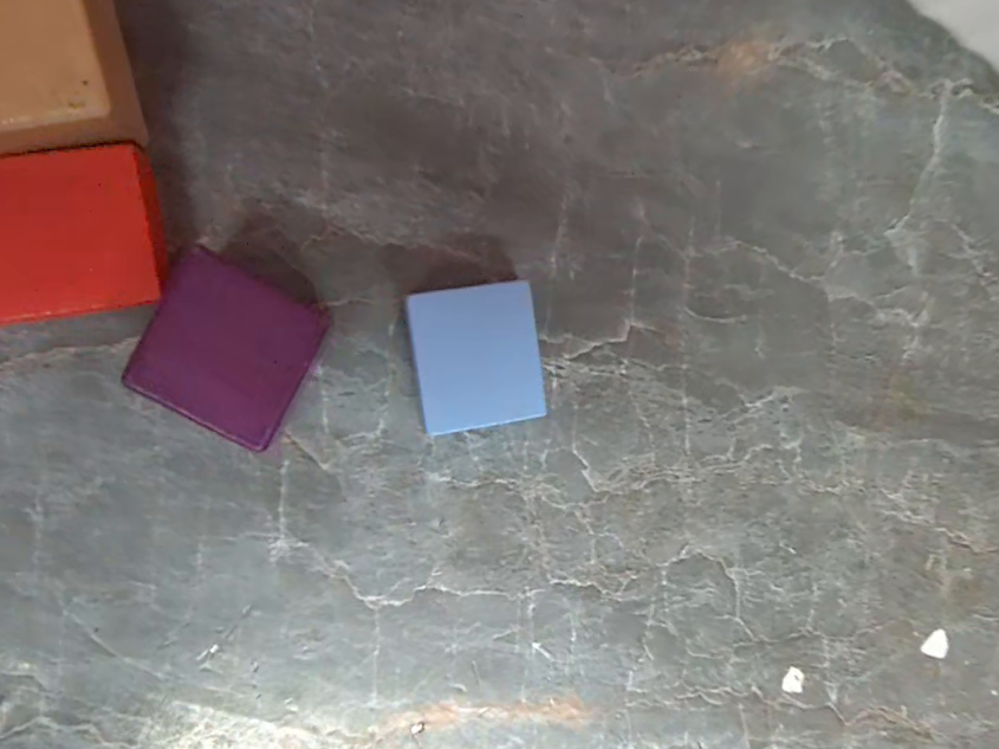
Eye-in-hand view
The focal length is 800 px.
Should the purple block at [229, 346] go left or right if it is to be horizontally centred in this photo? right
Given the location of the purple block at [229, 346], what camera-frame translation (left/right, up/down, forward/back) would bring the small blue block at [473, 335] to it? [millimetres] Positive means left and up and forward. 44, -5, -27
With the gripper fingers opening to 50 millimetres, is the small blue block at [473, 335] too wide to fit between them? No.
